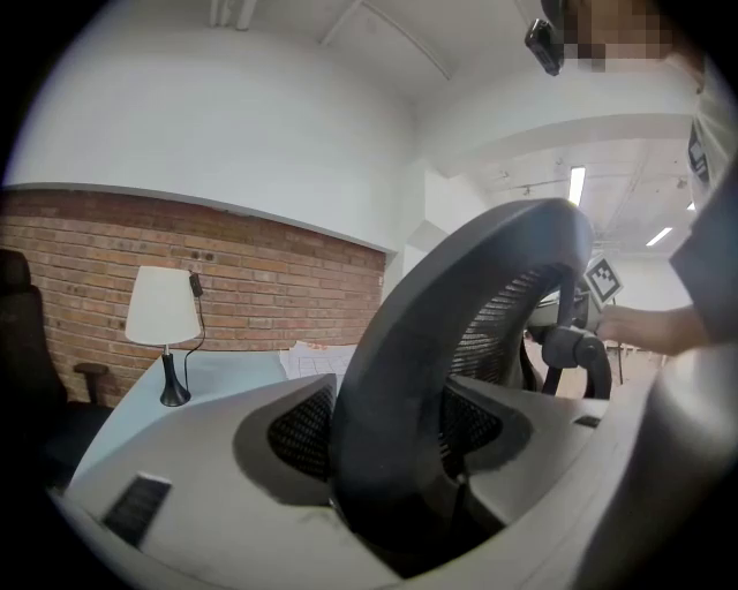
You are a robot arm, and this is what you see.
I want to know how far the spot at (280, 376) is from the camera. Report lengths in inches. 22.3 in
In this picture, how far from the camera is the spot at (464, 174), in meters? 1.896 m
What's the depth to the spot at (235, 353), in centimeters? 64.6 cm
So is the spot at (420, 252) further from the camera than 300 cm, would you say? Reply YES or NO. NO
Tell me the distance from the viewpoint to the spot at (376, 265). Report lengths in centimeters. 118.0 cm
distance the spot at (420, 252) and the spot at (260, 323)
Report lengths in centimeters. 107.2 cm
